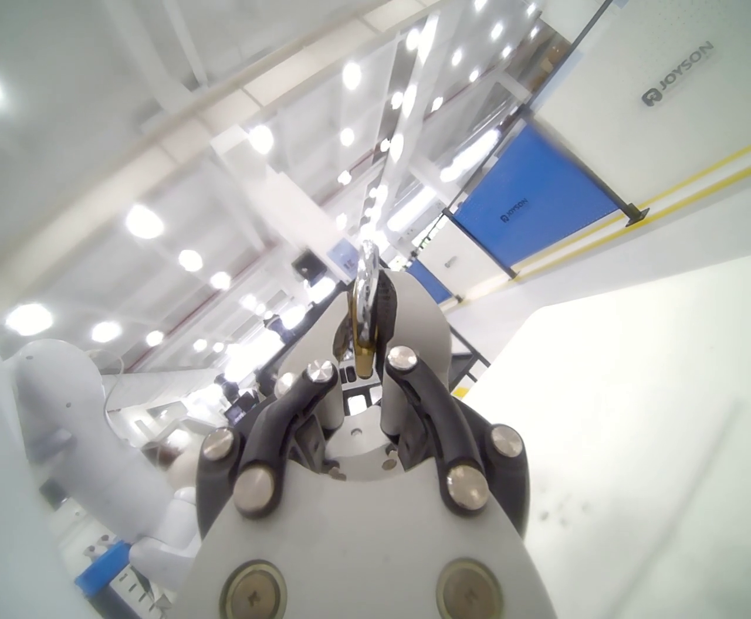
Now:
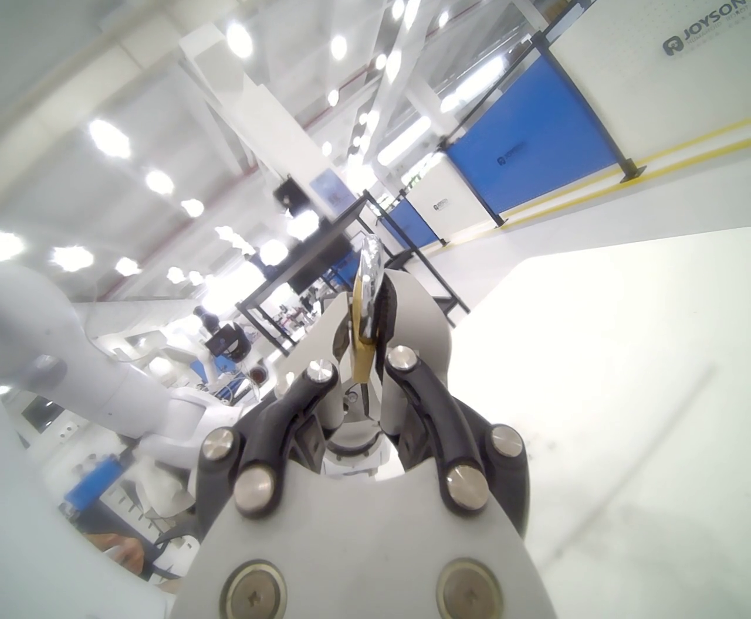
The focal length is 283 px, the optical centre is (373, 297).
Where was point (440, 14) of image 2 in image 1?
[434, 100]
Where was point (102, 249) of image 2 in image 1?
[132, 322]
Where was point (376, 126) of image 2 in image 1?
[385, 199]
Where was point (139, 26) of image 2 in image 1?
[175, 129]
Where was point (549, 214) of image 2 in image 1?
[560, 263]
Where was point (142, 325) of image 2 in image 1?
[165, 396]
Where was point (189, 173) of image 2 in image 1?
[217, 251]
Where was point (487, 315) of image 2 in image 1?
[504, 367]
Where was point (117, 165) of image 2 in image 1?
[152, 246]
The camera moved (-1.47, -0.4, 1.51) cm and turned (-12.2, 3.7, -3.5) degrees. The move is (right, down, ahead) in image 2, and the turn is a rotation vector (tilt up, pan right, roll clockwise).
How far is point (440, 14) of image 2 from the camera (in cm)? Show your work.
Match in image 1: (434, 100)
Lens distortion: too large to triangulate
Depth ≈ 395.8 cm
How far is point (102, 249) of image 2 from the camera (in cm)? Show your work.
Match in image 1: (132, 322)
Lens distortion: too large to triangulate
Depth ≈ 383.4 cm
